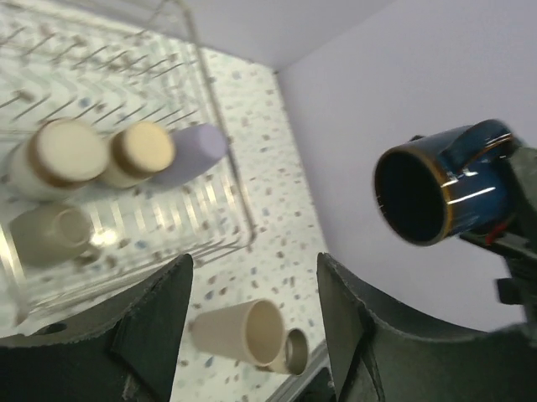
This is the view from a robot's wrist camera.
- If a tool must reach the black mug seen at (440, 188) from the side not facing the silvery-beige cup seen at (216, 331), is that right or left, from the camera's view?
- right
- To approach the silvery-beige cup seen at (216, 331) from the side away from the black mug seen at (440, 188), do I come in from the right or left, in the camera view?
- left
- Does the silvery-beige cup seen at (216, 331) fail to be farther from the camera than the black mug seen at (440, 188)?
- no
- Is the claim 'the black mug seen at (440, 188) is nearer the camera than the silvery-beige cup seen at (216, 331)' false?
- no
